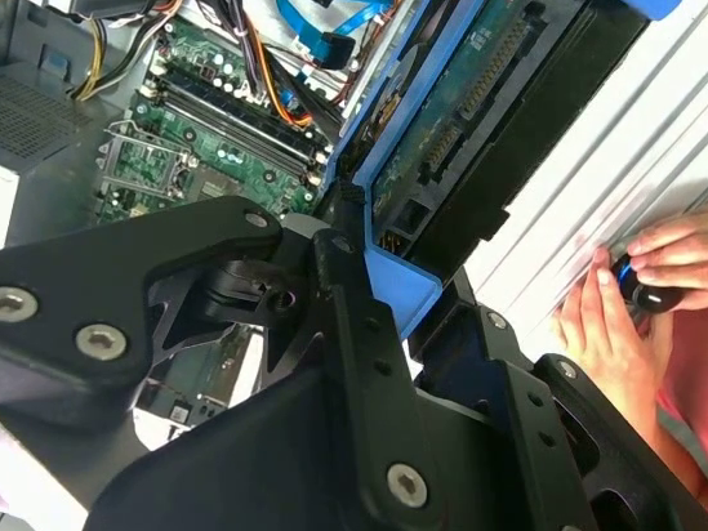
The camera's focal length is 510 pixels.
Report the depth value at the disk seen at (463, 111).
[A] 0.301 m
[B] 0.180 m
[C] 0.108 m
C
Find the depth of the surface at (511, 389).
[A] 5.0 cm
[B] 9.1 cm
B
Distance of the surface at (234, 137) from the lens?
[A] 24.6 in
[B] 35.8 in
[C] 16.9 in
C
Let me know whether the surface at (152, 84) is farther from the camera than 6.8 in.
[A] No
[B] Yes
B
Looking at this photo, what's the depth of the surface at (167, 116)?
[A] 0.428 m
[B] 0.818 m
A
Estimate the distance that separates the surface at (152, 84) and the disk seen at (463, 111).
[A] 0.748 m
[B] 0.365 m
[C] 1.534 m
B
